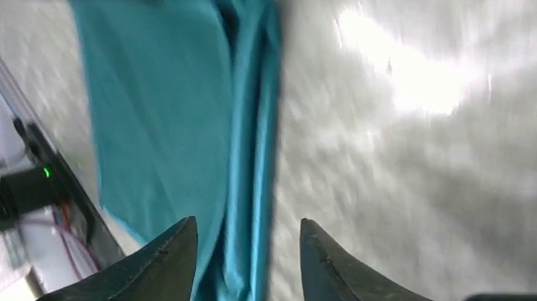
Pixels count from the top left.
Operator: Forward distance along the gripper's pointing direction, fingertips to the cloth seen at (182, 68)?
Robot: 141 mm
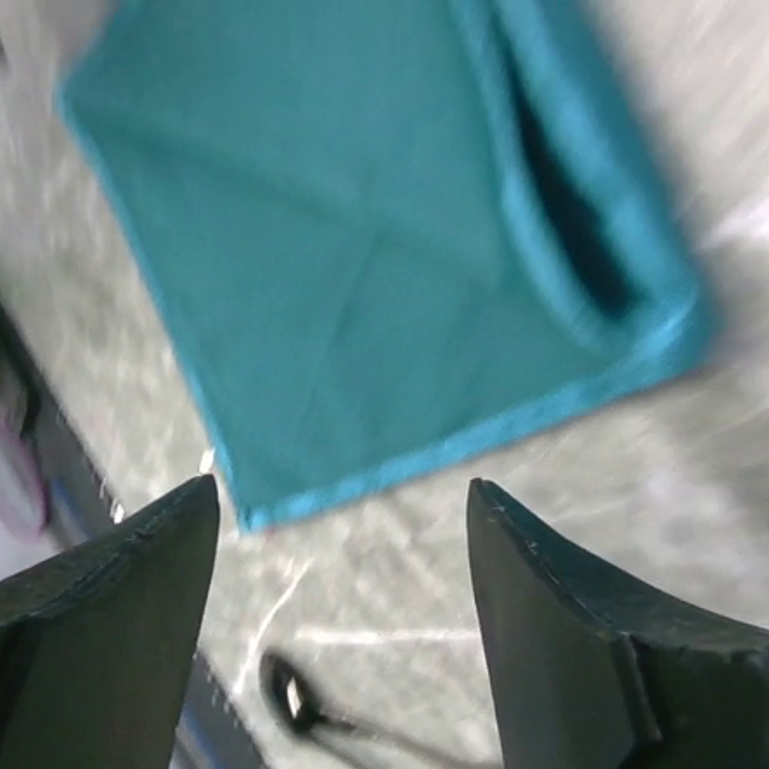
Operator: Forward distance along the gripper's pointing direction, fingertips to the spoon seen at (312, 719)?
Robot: 19 mm
